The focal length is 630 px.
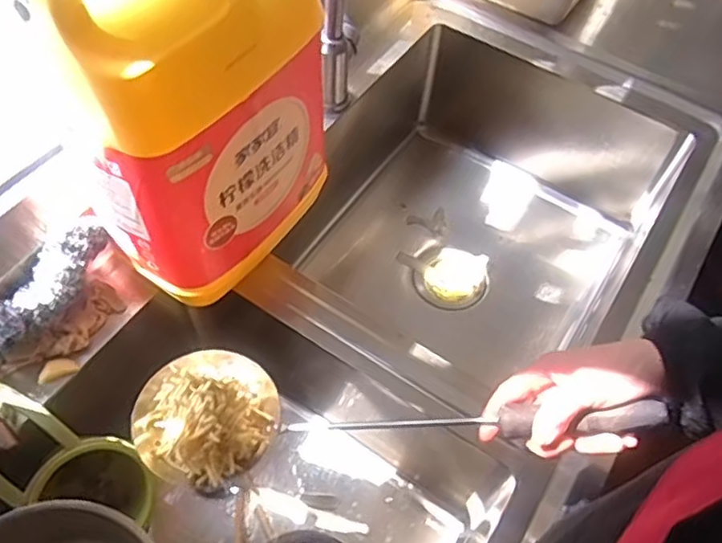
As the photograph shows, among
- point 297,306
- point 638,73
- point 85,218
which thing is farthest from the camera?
point 638,73

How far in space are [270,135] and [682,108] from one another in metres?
0.564

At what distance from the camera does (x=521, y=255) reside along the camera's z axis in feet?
3.188

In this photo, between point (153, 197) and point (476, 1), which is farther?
point (476, 1)

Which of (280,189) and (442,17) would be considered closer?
(280,189)

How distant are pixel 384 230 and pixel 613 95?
1.221 feet

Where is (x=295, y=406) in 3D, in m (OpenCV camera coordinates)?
(-0.085, 0.175, 0.821)

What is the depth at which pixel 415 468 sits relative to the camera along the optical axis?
0.783m

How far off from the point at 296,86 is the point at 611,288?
572mm

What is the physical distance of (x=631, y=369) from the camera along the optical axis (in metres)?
0.411

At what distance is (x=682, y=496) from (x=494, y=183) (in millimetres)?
820

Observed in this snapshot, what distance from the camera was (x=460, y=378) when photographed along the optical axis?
625 mm

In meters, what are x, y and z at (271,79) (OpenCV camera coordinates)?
(-0.075, -0.160, 0.528)

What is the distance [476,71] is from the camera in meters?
0.983

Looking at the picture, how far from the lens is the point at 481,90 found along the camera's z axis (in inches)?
40.44

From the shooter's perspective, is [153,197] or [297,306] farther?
[297,306]

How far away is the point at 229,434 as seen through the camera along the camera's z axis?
0.526 metres

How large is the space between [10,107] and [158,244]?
0.346m

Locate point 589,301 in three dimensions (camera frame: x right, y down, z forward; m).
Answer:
(0.322, 0.042, 0.893)

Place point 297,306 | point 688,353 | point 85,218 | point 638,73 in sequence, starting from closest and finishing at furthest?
1. point 688,353
2. point 85,218
3. point 297,306
4. point 638,73

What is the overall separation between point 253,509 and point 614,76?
732mm

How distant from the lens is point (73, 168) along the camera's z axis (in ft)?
2.428

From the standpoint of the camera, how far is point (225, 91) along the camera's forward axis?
1.603ft
